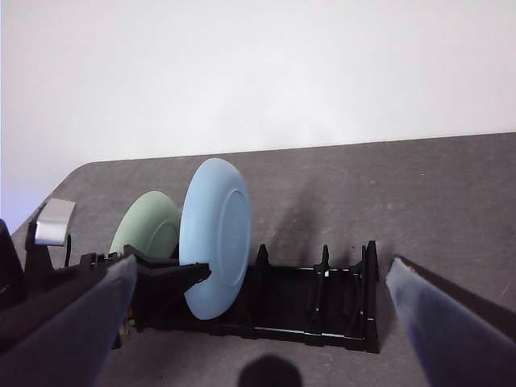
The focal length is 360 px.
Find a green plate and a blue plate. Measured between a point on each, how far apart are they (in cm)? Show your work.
Green plate: at (149, 225), depth ≈ 48.5 cm
Blue plate: at (215, 219), depth ≈ 41.9 cm
Gap in the image plane ≈ 9.8 cm
Depth gap = 48.5 - 41.9 = 6.6 cm
Total distance = sqrt(gap in the image plane^2 + depth gap^2) = sqrt(9.8^2 + 6.6^2) = 11.8 cm
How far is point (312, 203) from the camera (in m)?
0.70
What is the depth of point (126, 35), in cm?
78.0
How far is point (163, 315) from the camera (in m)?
0.56
